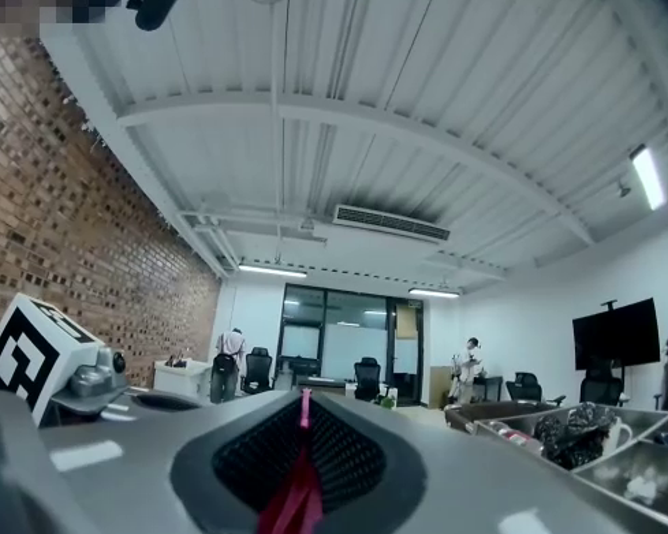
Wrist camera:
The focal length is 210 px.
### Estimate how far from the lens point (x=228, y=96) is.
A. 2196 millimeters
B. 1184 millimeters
B

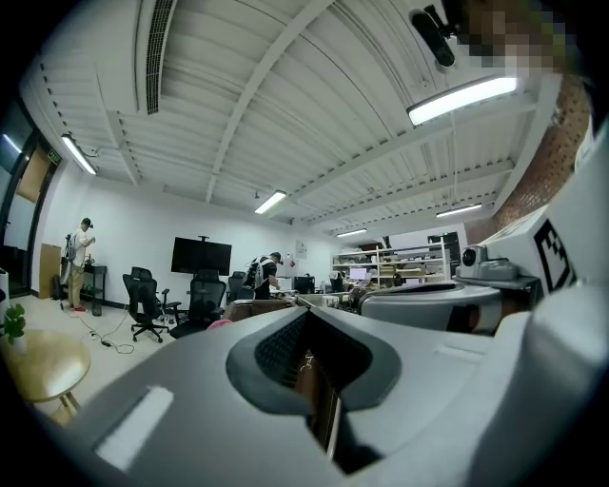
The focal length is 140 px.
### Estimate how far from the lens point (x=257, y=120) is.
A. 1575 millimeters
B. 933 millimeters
A

